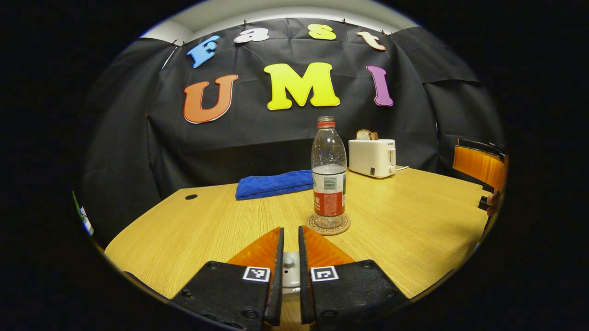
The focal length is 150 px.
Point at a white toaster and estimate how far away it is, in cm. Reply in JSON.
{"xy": [373, 153], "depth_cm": 47.1}
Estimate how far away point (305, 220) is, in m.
0.296
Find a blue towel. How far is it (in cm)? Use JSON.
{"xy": [256, 186], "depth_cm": 47.3}
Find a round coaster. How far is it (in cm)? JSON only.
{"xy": [334, 231], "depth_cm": 23.8}
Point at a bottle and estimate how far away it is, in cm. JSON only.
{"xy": [328, 153], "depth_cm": 21.5}
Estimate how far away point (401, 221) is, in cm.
21.7
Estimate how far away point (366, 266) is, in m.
0.061
